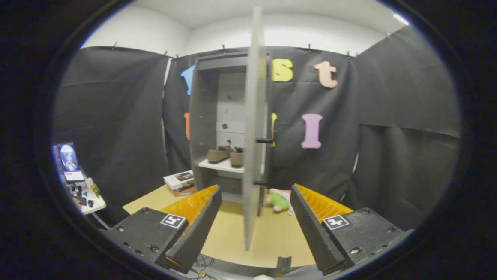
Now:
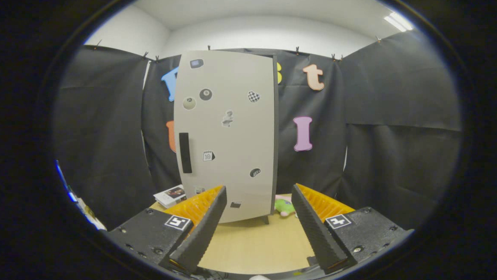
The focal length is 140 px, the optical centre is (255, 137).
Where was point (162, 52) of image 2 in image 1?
[182, 50]
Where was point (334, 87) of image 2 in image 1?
[348, 85]
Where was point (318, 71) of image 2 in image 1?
[331, 68]
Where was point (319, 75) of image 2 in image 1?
[332, 72]
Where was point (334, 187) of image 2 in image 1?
[340, 190]
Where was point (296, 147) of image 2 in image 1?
[303, 145]
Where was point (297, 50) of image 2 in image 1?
[309, 47]
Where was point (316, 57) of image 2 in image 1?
[329, 54]
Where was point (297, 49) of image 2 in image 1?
[309, 46]
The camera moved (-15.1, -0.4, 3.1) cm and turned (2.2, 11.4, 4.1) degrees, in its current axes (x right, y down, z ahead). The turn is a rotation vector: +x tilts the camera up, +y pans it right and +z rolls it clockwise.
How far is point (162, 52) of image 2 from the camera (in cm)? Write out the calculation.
Same point in image 1: (182, 50)
Lens distortion: too large to triangulate
Depth ≈ 103.8 cm
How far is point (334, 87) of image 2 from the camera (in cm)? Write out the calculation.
Same point in image 1: (348, 85)
Lens distortion: too large to triangulate
Depth ≈ 101.9 cm
